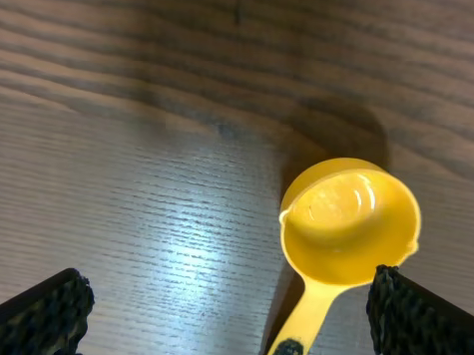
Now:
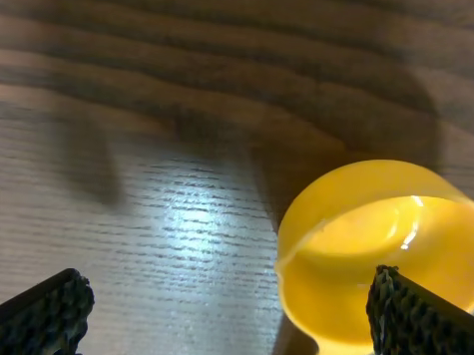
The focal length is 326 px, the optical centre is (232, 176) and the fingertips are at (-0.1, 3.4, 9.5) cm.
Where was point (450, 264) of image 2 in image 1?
[392, 232]
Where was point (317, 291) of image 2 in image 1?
[306, 251]
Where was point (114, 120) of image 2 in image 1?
[181, 124]
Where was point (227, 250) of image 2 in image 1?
[243, 221]
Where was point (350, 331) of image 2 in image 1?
[328, 277]
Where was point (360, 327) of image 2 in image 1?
[335, 275]
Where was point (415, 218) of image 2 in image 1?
[372, 202]
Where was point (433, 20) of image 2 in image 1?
[381, 78]
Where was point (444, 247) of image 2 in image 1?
[389, 222]
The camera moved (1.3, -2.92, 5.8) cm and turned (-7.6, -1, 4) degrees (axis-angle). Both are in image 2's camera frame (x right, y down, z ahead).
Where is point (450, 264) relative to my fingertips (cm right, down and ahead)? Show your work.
In image 1: (392, 232)
Lens distortion: small
Corrected for the turn = (392, 232) rotated by (7.6, 1, -4) degrees = (399, 177)
Parallax in y = 177 − 264 = -87 px
Pixels from centre = 177 − 176 = 1 px
Depth = (focal length × move down − pixels from centre × move ahead) / parallax = (326 × (-2.92) − 1 × 5.8) / (-87) = (-951.92 − 5.8) / (-87) = -957.72 / (-87) = 11.0 cm
Right of the camera = (x − centre x) × depth / focal length = (450 − 232) × 11.0 / 326 = 7.4 cm
Down from the camera = (y − centre y) × depth / focal length = (264 − 176) × 11.0 / 326 = 3.0 cm
Offset = (right, down, depth) − fingertips = (7.4, 3.0, 11.0) − (-0.1, 3.4, 9.5) = (7.5, -0.4, 1.5) cm
Between the fingers? no
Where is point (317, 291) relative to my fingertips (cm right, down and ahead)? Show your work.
In image 1: (306, 251)
Lens distortion: small
Corrected for the turn = (306, 251) rotated by (7.6, 1, -4) degrees = (314, 201)
Parallax in y = 201 − 291 = -90 px
Pixels from centre = 201 − 176 = 25 px
Depth = (focal length × move down − pixels from centre × move ahead) / parallax = (326 × (-2.92) − 25 × 5.8) / (-90) = (-951.92 − 145) / (-90) = -1096.92 / (-90) = 12.2 cm
Right of the camera = (x − centre x) × depth / focal length = (317 − 232) × 12.2 / 326 = 3.2 cm
Down from the camera = (y − centre y) × depth / focal length = (291 − 176) × 12.2 / 326 = 4.3 cm
Offset = (right, down, depth) − fingertips = (3.2, 4.3, 12.2) − (-0.1, 3.4, 9.5) = (3.3, 0.9, 2.7) cm
Between the fingers? no
